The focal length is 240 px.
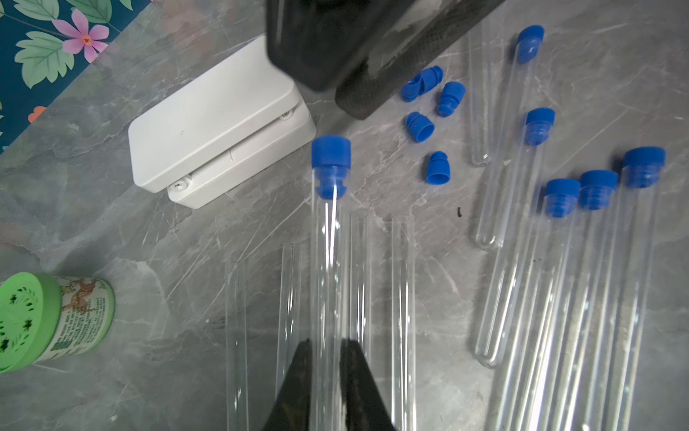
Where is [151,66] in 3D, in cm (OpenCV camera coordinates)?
(-23.1, -17.8, 30.5)

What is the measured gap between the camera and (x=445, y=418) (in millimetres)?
144

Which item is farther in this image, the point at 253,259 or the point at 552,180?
the point at 253,259

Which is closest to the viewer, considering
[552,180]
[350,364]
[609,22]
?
[350,364]

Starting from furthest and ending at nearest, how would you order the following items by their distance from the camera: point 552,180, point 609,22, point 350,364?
point 609,22
point 552,180
point 350,364

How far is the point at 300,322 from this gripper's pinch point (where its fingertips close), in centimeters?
9.0

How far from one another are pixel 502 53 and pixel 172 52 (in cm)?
36.3

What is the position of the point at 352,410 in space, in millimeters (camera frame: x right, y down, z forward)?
(5, 50, 66)

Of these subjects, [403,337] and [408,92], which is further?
[408,92]

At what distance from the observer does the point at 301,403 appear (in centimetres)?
6.6

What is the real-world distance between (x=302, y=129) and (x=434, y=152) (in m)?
0.107

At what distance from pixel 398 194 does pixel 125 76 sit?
0.381m

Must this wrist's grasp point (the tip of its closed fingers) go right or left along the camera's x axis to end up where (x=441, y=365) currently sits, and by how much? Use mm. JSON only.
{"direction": "right", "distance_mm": 67}

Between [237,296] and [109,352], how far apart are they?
13.4 centimetres

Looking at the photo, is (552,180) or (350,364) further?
(552,180)

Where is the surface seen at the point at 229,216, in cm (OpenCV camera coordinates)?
(-9.5, 0.0, 21.8)

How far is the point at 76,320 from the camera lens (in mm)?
199

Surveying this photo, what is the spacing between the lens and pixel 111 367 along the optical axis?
210mm

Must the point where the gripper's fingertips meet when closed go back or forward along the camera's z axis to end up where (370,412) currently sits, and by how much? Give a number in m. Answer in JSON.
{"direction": "back", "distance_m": 0.031}

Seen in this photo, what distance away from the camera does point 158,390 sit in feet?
0.636

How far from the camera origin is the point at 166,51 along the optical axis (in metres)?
0.307

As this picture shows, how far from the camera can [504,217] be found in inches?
6.39

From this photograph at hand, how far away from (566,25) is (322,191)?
9.40 inches

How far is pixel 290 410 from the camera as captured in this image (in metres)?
0.063

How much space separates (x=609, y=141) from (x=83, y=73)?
0.593m

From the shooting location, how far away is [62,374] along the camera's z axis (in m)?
0.221

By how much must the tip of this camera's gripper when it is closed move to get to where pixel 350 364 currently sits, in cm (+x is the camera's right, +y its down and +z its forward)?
(0.5, -0.5, -1.6)
